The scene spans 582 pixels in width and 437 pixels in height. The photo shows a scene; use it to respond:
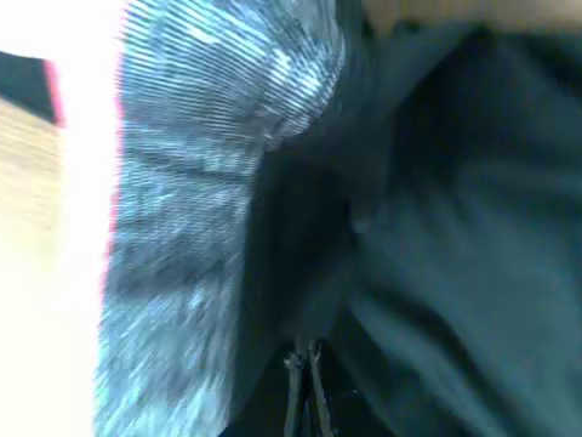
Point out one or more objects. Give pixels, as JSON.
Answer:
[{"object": "grey waistband", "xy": [206, 182]}]

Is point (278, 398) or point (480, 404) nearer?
point (278, 398)

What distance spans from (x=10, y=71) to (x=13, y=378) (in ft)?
0.49

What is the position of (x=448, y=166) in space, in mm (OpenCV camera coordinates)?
(68, -22, 167)

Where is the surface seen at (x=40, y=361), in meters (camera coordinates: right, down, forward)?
(-0.124, 0.071, 0.199)

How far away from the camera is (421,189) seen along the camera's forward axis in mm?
171

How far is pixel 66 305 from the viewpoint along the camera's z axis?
192 mm

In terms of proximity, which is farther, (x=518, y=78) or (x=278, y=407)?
(x=518, y=78)

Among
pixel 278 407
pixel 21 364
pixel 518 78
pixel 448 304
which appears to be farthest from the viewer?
pixel 21 364

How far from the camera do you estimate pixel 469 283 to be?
174mm

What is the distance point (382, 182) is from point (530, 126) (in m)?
0.06

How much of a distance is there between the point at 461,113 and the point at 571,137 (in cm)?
4.6

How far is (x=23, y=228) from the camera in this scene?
0.616 feet

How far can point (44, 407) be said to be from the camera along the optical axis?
20.3 cm

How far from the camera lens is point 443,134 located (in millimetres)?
164

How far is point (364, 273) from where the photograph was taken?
0.18 m

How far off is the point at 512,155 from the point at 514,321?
0.245ft

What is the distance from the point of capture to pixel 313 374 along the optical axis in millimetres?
73
